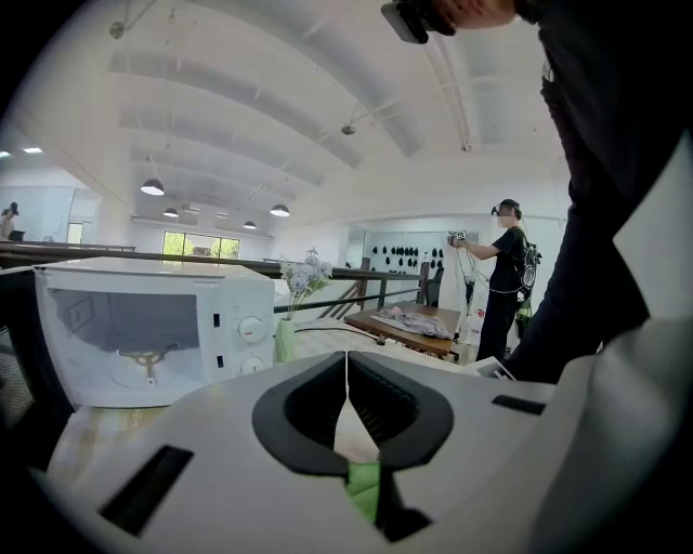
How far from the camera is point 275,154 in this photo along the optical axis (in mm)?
3243

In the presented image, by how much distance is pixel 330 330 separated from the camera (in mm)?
711

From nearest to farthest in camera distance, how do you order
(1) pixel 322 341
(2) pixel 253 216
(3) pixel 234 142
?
(1) pixel 322 341, (3) pixel 234 142, (2) pixel 253 216

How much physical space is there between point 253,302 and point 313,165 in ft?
14.962

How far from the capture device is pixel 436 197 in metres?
2.642

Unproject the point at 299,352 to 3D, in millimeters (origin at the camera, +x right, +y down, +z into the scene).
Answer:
(-149, 257, 496)

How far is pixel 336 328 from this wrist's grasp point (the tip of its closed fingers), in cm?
66.3

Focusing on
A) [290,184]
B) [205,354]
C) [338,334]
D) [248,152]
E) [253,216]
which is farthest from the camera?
[253,216]

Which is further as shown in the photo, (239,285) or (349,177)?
(349,177)

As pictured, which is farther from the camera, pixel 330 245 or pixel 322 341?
pixel 330 245

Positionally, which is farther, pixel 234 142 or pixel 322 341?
pixel 234 142

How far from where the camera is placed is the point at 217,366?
0.228 m

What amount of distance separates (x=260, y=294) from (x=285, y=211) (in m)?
4.206

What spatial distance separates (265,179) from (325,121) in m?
2.600

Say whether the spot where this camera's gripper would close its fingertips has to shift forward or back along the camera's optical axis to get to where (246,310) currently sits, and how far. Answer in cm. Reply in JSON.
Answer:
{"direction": "forward", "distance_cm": 12.9}

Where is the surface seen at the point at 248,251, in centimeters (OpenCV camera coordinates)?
(-365.7, -84.7, 568.1)

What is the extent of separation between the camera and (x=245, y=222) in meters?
5.419

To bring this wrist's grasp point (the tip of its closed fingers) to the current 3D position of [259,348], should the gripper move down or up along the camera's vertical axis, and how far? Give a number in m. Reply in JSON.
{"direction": "down", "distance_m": 0.082}

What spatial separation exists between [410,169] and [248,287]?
3795 mm

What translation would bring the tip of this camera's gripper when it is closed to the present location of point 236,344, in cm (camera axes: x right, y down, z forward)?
(-18.7, 6.4, 12.0)

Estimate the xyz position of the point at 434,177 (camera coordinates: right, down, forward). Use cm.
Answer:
(171.3, -183.4, 264.2)

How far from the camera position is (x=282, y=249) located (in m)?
5.840

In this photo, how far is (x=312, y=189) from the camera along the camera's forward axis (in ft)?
15.876

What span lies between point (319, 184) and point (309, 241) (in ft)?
5.997

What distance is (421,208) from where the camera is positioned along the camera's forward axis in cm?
283.9

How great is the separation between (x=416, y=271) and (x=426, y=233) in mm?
1110

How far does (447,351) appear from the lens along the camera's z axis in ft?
2.010
